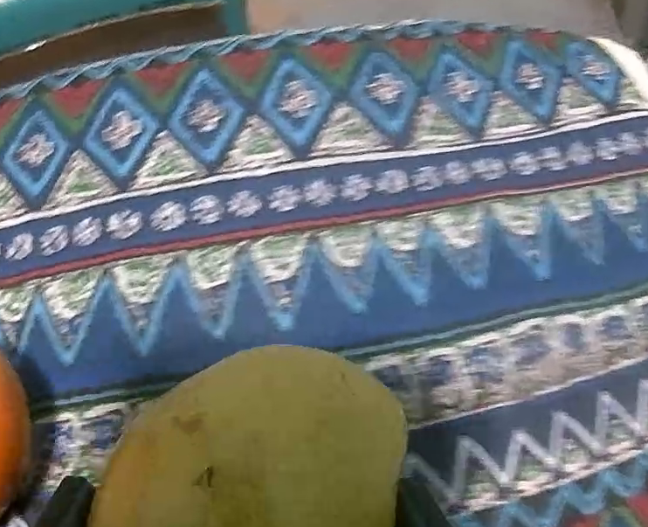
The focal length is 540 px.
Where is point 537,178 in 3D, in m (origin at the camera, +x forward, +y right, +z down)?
(0.209, 0.088, -0.037)

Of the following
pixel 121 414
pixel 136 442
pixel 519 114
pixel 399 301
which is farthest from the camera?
pixel 519 114

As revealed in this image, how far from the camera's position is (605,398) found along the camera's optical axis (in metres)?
0.162

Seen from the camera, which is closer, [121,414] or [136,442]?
[136,442]

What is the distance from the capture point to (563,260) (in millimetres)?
191

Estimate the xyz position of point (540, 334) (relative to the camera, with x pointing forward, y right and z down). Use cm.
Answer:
(17.7, 7.6, 2.2)

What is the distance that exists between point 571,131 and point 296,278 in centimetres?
13.9

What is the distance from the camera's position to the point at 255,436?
85 mm

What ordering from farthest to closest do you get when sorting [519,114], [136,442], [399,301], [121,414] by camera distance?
[519,114] > [399,301] > [121,414] > [136,442]

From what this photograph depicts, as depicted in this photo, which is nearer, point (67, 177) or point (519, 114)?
point (67, 177)

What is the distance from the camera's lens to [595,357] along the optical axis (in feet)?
0.559

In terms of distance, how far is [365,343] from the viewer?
0.574ft

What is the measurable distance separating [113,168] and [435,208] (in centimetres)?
12.3

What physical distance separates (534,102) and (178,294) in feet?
0.563

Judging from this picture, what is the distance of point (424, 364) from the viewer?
0.171m

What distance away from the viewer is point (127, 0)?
0.359 m

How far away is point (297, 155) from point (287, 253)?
4.1cm

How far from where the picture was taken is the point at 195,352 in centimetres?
17.0

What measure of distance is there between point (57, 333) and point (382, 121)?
0.486ft

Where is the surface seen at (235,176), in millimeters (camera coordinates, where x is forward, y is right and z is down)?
(200, -33, -33)

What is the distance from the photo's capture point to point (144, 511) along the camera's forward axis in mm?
78
